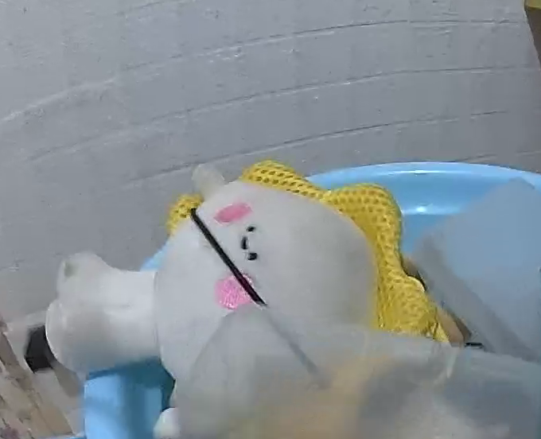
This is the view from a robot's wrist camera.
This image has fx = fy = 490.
| the surface at (515,112) vs the white plush toy at (262,284) nearer | white plush toy at (262,284) |
| the surface at (506,70) camera depth (inches) | 27 |
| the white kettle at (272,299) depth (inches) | Not found. |
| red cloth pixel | No red cloth visible. |
| the surface at (203,400) vs the surface at (523,36) closest | surface at (203,400) |
